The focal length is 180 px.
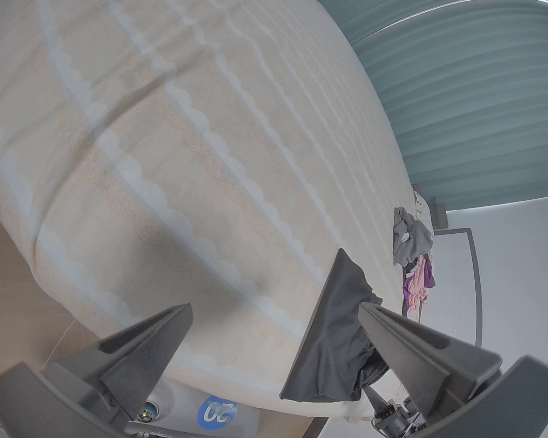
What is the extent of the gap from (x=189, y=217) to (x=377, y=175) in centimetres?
54.0

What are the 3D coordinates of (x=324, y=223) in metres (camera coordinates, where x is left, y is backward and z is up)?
(-0.074, -0.261, -0.006)

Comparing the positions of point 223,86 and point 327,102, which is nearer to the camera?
point 223,86

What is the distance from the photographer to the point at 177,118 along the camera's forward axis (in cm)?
13.3

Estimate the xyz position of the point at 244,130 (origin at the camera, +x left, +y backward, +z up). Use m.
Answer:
(0.031, -0.182, 0.095)

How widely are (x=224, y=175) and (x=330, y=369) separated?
278 millimetres

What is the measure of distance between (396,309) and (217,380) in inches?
26.54

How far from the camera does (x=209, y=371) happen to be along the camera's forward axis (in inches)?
4.88

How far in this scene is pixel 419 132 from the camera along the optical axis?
3.715 feet

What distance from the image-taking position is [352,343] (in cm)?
24.4

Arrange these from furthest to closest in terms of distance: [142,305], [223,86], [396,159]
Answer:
[396,159], [223,86], [142,305]

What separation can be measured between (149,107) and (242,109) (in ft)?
0.33

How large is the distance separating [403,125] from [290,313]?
5.453 feet

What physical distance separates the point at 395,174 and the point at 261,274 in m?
0.85

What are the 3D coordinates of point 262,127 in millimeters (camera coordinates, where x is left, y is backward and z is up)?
(13, -200, 107)

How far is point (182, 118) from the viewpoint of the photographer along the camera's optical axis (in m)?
0.14

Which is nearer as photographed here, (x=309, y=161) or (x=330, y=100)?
(x=309, y=161)

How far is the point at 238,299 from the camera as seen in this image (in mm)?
154

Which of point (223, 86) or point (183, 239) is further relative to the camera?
point (223, 86)

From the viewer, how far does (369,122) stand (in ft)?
1.83

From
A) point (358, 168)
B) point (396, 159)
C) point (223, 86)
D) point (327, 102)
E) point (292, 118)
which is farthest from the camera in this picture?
point (396, 159)

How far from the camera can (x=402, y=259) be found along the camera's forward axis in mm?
494

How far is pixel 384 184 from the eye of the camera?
0.54 m
